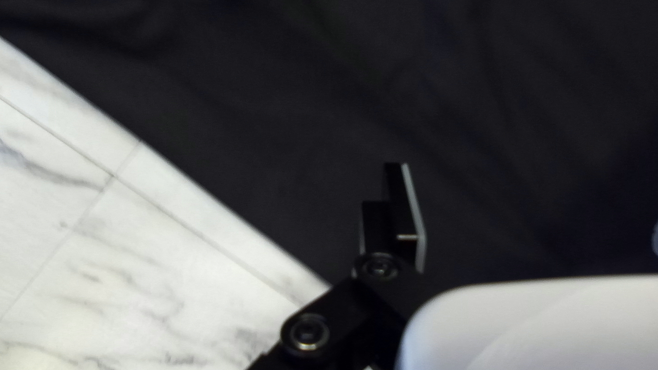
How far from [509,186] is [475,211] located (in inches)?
1.13

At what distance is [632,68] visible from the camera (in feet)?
0.983

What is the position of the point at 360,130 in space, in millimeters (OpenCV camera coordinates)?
(20, -34, 298)

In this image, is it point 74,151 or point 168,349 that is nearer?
point 74,151

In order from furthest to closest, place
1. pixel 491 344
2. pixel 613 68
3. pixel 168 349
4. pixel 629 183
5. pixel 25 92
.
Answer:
pixel 168 349, pixel 629 183, pixel 613 68, pixel 25 92, pixel 491 344

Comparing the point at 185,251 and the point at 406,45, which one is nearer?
the point at 406,45

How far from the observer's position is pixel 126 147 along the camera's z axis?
0.965 ft

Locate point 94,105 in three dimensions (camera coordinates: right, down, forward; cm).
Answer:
(-13.8, -4.7, 28.1)

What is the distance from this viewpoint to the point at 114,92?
277 mm

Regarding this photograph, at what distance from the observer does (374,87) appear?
28.8 centimetres

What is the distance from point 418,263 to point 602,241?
293 millimetres

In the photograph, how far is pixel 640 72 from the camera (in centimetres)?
30.1

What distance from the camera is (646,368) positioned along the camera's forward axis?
65mm

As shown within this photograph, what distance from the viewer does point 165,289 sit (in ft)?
1.100

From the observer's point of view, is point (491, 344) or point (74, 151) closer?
point (491, 344)

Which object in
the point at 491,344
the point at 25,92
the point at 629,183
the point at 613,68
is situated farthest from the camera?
the point at 629,183

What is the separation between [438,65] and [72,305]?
0.294 meters

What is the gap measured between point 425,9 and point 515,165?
0.121m

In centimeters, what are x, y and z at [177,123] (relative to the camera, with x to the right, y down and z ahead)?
(-9.1, -3.7, 28.6)

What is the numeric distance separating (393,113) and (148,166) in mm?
158

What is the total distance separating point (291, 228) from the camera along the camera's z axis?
1.051 feet

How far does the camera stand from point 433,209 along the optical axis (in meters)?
0.324

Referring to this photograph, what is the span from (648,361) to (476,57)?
0.248m
